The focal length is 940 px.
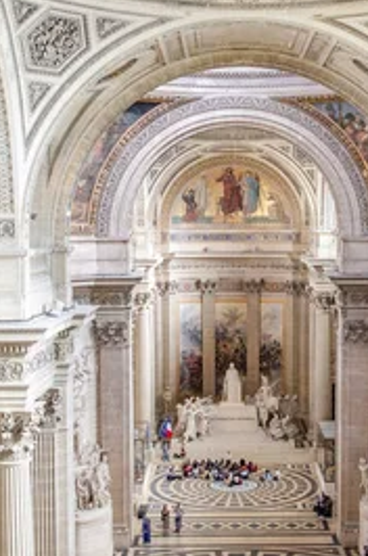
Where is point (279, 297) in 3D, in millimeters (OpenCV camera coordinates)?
(4778, 985, 47070)

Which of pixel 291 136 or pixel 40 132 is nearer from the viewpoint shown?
pixel 40 132

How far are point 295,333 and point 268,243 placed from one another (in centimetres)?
499

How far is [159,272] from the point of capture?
145ft

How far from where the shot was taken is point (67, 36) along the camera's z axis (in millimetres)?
15225

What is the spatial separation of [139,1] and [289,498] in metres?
22.3

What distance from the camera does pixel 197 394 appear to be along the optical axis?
158 feet

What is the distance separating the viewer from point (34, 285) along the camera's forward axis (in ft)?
51.0

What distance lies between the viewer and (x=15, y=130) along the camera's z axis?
14.9 metres

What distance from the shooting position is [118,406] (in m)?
28.5

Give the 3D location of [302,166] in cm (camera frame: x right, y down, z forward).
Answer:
(507, -480, 3999)

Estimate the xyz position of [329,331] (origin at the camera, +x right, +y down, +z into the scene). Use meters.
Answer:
(5.77, 2.11, 37.21)

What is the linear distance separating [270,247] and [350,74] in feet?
96.2

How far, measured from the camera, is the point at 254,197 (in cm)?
4770

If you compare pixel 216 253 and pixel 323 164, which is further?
pixel 216 253

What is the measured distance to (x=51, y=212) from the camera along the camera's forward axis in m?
17.9

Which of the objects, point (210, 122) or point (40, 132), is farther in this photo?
point (210, 122)

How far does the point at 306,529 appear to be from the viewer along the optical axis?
29.7 m

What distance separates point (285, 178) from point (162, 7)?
3063cm

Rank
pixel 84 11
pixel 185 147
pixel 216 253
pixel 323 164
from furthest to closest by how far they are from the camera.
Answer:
1. pixel 216 253
2. pixel 185 147
3. pixel 323 164
4. pixel 84 11

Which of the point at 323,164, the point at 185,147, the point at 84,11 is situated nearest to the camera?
the point at 84,11

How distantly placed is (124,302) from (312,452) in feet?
45.9

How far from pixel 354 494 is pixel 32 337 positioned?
1643cm
